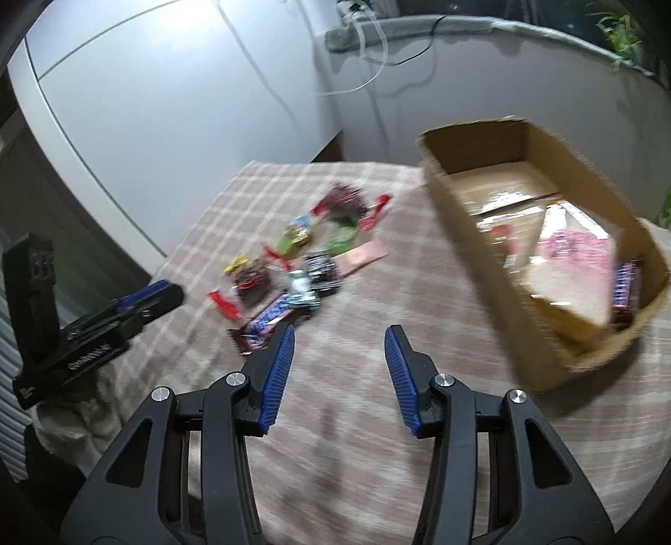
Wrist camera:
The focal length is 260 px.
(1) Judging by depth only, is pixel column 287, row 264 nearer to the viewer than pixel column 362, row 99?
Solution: Yes
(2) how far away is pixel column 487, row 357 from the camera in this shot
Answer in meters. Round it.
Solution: 0.16 metres
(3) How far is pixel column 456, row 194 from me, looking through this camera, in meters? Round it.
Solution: 0.17 metres
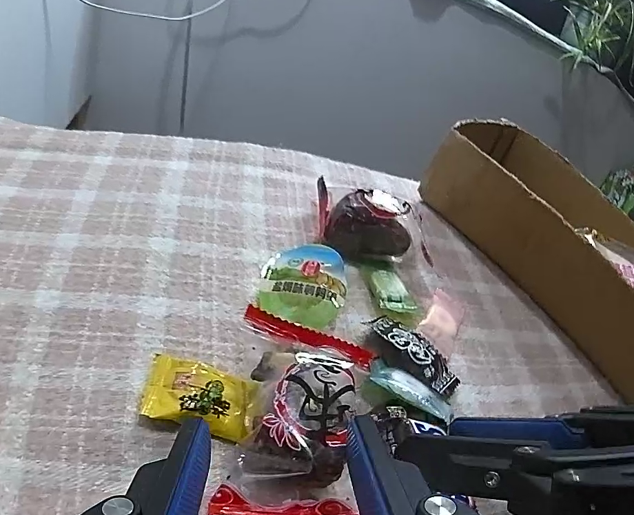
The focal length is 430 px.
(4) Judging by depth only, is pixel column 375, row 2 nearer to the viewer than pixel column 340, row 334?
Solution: No
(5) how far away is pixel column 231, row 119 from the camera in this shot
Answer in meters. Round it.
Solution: 0.68 metres
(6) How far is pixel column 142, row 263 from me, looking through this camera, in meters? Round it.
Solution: 0.19 metres
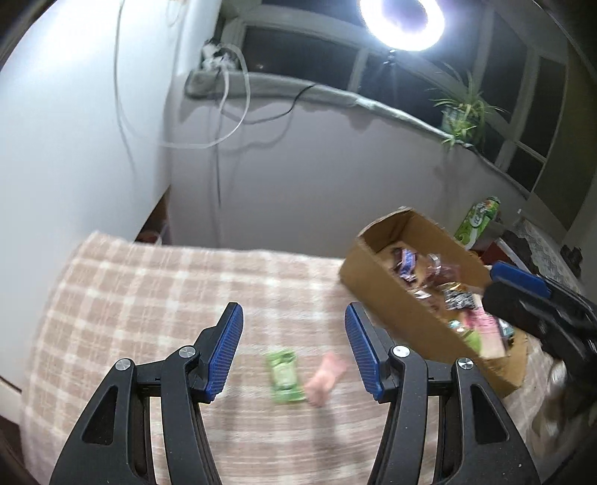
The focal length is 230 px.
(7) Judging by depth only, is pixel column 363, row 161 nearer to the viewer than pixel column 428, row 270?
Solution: No
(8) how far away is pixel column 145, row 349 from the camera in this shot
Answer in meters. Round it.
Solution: 0.15 metres
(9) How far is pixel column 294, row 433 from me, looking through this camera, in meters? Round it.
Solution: 0.13 metres
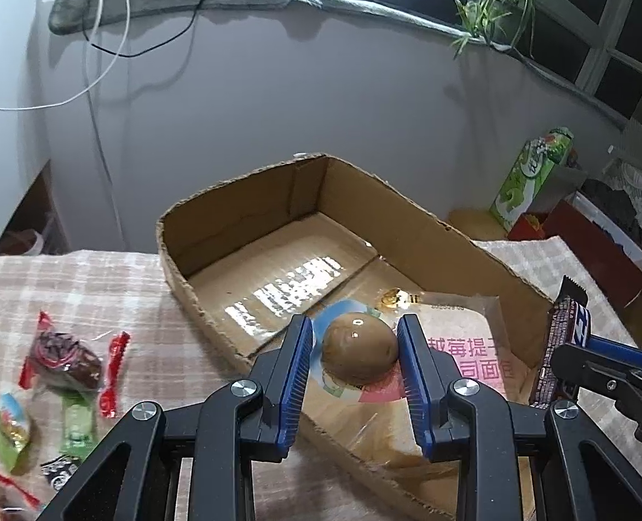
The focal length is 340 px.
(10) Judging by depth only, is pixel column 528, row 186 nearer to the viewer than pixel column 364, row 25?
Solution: No
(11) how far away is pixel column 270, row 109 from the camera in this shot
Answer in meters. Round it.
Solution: 0.56 metres
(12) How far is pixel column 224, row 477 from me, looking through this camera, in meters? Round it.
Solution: 0.05 metres
